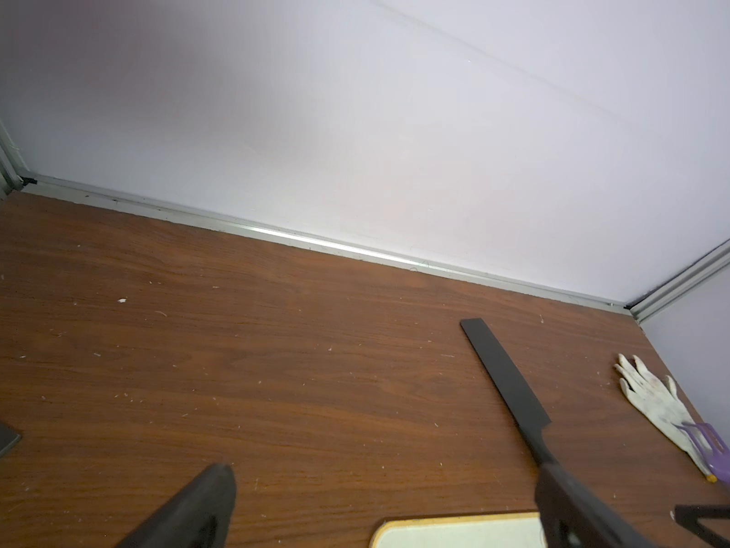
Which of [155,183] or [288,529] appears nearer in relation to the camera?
[288,529]

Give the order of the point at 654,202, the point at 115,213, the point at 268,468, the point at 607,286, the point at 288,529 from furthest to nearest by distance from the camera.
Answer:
the point at 607,286 > the point at 654,202 > the point at 115,213 > the point at 268,468 > the point at 288,529

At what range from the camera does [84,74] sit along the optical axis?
0.367 metres

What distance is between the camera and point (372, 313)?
0.440 metres

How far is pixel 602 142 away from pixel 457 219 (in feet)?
0.709

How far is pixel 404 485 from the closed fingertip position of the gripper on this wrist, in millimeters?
262

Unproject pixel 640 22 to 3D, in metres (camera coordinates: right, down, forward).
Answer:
(0.302, -0.257, 0.333)

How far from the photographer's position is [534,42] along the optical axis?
1.125 feet

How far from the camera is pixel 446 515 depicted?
0.978 ft

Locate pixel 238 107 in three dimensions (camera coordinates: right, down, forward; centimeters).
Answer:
(-14.8, -18.4, 38.8)

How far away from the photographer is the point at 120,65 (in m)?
0.362

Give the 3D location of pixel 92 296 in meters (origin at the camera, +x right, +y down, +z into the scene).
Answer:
(-0.294, 0.024, 0.353)

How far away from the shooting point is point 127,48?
35.2 cm

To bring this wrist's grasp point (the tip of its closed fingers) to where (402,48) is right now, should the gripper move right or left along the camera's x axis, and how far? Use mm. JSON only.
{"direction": "right", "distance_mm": 36}

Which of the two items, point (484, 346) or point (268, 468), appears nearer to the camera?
point (268, 468)

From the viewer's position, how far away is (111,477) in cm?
25.7

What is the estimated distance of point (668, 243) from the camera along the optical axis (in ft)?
1.793

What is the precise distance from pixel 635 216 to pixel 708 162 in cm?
10.6

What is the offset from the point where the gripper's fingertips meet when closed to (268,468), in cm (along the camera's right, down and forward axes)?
(-9.6, 11.6, 19.4)

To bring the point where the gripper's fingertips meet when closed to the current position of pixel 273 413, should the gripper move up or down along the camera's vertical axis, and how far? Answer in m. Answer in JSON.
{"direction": "down", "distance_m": 0.081}

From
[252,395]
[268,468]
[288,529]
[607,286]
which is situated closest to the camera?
[288,529]

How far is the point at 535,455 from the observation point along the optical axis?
0.356 m

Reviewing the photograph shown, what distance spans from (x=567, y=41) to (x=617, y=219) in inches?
12.07

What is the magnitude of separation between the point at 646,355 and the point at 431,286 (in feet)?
1.491

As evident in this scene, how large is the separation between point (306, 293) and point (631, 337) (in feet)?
2.093

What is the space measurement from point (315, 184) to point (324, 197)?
0.023m

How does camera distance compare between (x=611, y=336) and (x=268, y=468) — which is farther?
(x=611, y=336)
